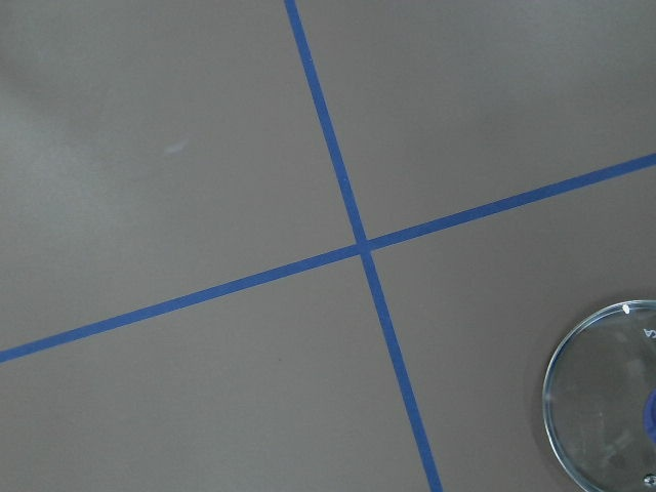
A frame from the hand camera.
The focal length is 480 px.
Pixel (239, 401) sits 42.4 centimetres from the camera.
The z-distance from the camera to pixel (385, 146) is 43.5 centimetres.
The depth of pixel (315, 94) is 44.6 centimetres.
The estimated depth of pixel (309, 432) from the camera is 41.7 centimetres.
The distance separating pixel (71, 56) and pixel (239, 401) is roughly 37.4 centimetres.
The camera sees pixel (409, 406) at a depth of 41.1 centimetres.
